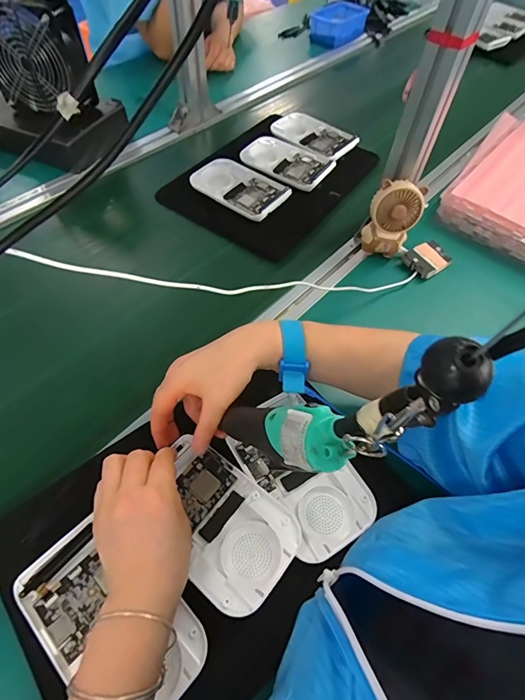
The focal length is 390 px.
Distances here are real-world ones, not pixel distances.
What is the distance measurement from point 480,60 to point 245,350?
1.225 metres

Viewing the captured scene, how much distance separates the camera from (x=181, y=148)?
800mm

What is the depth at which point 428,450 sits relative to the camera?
361 millimetres

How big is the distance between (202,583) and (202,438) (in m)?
0.120

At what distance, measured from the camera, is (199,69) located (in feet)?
2.309

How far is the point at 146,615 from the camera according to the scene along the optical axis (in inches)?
11.09

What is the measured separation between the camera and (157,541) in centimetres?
29.5

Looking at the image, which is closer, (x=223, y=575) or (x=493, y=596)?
(x=493, y=596)

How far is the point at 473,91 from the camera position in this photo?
1.146 metres

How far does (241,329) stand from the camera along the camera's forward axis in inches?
14.28

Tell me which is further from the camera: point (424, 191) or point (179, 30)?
point (179, 30)

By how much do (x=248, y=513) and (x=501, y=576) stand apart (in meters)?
0.207

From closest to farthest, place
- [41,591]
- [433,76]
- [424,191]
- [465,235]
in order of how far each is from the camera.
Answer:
[41,591] → [433,76] → [424,191] → [465,235]

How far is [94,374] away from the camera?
71.2 cm

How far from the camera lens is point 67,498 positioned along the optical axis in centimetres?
40.5

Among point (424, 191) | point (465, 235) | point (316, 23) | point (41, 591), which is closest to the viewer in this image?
point (41, 591)

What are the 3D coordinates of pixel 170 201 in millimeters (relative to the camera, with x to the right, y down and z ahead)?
(-151, -242, 642)

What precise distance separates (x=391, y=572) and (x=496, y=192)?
0.630 meters

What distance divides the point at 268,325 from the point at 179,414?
0.461 ft

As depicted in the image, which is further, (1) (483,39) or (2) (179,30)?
(1) (483,39)

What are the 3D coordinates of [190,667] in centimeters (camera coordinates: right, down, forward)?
(-5.6, 25.0, 31.0)

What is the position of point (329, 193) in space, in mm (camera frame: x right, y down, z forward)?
(112, -261, 657)

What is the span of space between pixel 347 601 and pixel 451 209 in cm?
57.4
